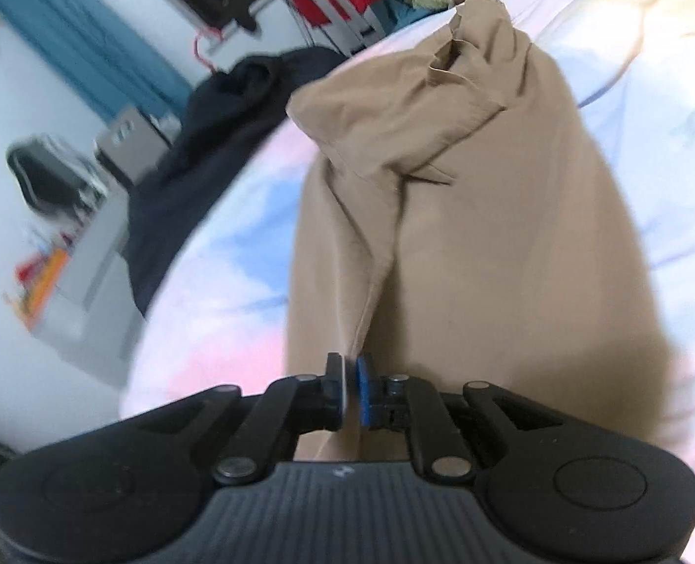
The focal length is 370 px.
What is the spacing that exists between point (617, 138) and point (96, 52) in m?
2.12

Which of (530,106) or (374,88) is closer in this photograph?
(530,106)

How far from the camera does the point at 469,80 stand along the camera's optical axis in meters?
0.24

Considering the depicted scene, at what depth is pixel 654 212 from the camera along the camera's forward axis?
152 millimetres

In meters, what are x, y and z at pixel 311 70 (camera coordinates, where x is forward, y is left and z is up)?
(0.518, 0.057, 0.339)

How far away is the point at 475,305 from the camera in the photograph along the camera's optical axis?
16.6cm

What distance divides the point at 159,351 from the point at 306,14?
1.06 metres

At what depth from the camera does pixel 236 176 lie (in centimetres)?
50.3

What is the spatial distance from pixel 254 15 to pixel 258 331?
1.63 meters

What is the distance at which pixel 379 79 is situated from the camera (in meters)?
0.30

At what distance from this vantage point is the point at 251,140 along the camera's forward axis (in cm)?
49.2

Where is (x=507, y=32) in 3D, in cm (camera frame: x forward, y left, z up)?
(24.6, -14.1, 21.9)

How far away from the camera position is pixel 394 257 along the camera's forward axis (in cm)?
22.4

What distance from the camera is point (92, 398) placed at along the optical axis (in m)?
1.14

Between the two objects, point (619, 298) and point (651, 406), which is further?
point (619, 298)

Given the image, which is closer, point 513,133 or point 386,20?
point 513,133

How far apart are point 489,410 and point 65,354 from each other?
56.28 inches
